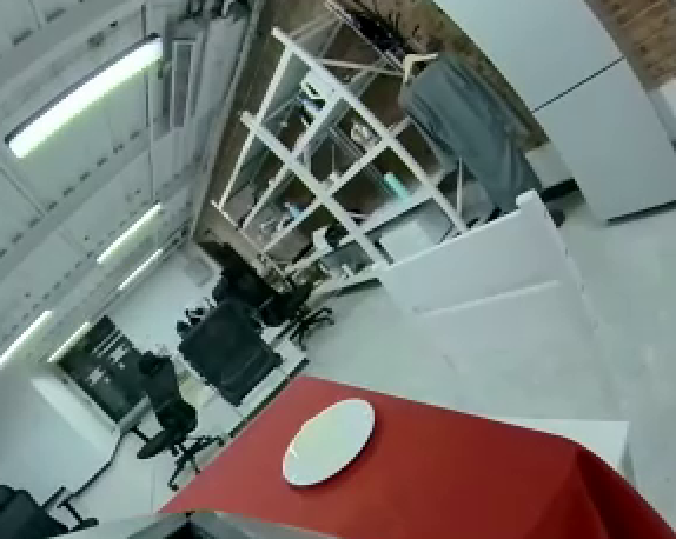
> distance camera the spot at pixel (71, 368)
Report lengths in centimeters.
332 cm
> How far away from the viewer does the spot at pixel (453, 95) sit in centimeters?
200 cm
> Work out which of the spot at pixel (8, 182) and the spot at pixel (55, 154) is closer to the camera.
the spot at pixel (8, 182)
